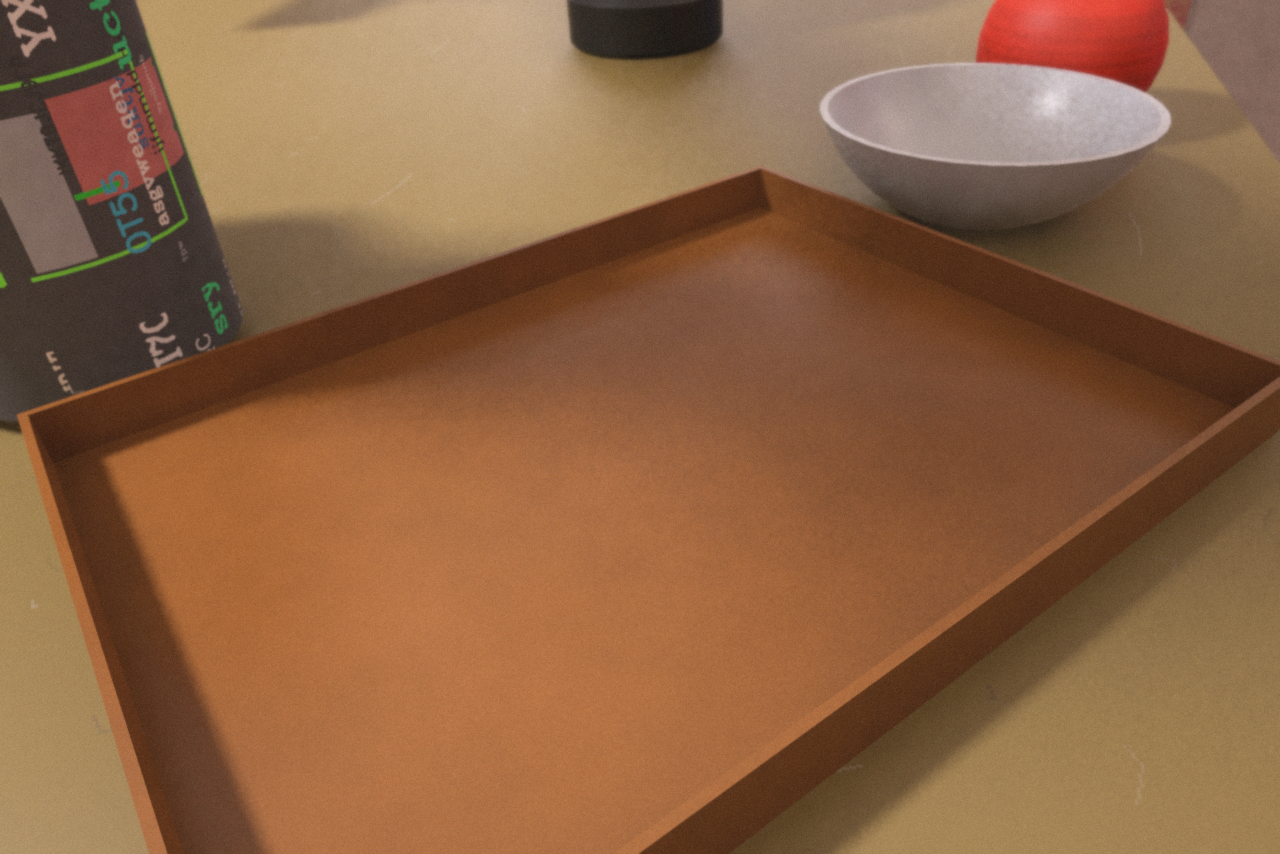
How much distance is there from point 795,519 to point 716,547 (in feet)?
0.07

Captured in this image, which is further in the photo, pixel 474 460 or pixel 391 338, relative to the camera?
pixel 391 338

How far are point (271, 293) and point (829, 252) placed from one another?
0.672 feet

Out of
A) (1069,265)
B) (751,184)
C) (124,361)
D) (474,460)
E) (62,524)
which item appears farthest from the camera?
(751,184)

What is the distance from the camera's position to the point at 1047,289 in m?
0.28

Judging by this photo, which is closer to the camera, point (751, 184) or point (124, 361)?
point (124, 361)

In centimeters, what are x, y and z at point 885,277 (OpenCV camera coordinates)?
(8.4, -5.1, 31.7)

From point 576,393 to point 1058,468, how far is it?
0.427 ft

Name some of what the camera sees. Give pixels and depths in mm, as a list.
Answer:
- bowl [990,131]: 398 mm

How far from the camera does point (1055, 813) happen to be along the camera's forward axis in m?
0.16

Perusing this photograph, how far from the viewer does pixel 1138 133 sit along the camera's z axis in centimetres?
34.6

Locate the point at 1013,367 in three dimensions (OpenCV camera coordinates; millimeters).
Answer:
(108, -17, 267)

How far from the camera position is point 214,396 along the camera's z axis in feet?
0.90

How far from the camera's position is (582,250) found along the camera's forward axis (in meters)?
0.33

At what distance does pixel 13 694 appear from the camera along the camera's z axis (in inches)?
7.60

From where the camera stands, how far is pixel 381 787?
167 millimetres

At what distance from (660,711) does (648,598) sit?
1.17 inches

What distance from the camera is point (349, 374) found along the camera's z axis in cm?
28.4
